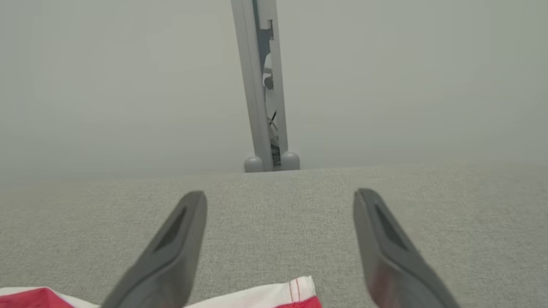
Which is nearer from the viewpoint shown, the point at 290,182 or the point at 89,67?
the point at 290,182

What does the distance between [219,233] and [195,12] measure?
43.6 cm

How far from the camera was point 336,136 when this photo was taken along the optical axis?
0.745 m

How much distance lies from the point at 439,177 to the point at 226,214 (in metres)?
0.243

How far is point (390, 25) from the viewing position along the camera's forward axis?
63.4cm

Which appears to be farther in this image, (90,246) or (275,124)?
(275,124)

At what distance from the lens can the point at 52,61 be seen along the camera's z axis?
0.678m

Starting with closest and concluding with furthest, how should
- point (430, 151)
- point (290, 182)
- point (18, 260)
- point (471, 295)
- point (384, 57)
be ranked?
point (471, 295), point (18, 260), point (290, 182), point (384, 57), point (430, 151)

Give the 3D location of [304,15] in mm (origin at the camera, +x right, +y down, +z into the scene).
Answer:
(52, -237, 638)

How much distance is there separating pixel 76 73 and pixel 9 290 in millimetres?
526

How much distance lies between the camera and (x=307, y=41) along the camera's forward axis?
65.9 cm

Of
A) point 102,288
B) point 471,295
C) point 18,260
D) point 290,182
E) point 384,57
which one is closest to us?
point 471,295

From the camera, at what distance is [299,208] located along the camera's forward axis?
1.241ft

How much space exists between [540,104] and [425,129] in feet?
0.698

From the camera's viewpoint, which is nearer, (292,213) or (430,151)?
(292,213)

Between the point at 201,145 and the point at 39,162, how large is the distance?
35.5 cm

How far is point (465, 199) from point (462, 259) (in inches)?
3.84

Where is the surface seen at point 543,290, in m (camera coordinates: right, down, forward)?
(0.202, 0.102, 0.264)

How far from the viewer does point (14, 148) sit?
2.509 feet

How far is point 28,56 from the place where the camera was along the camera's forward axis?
0.674 meters

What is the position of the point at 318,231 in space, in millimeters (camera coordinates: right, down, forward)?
(42, 73, 340)

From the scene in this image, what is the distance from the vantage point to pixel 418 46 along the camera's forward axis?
64.8 centimetres

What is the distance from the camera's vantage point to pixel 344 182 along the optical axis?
0.421 metres
